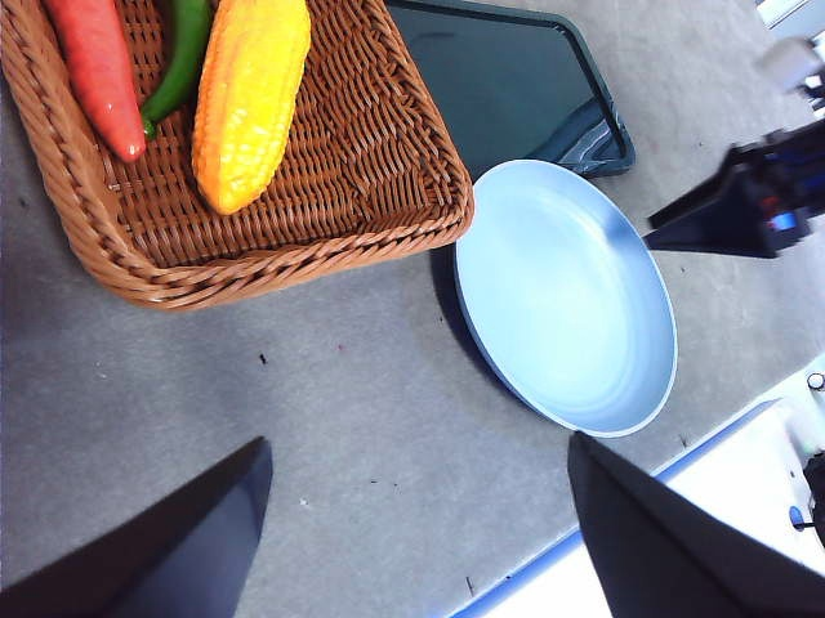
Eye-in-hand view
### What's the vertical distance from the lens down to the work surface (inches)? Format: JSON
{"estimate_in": 11.1}

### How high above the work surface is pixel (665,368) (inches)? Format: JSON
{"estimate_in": 0.6}

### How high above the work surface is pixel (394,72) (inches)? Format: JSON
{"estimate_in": 2.3}

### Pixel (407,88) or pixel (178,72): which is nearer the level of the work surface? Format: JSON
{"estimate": "pixel (178,72)"}

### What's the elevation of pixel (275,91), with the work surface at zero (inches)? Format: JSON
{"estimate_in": 2.4}

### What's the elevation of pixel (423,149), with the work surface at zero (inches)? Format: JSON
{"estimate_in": 2.2}

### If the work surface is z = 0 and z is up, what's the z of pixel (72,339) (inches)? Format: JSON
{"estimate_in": 0.0}

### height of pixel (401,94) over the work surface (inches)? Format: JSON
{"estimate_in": 2.2}

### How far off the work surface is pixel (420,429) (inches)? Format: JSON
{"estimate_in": 0.0}

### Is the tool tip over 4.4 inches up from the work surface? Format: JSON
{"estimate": true}

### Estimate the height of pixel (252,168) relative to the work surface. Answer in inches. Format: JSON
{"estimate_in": 2.0}

